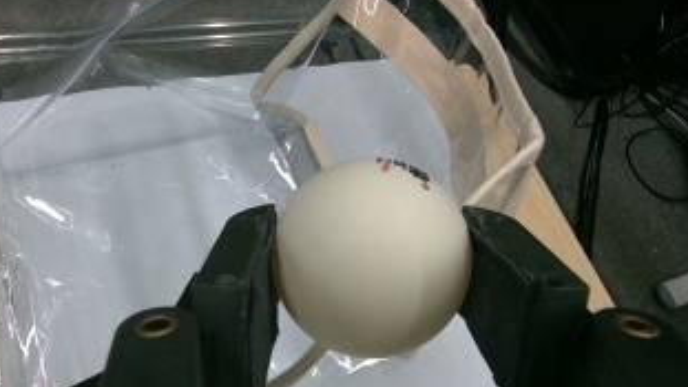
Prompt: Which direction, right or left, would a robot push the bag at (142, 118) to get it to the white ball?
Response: right

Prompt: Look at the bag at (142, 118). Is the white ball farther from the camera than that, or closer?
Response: closer

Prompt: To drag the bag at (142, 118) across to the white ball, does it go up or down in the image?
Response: down

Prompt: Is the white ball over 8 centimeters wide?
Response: no

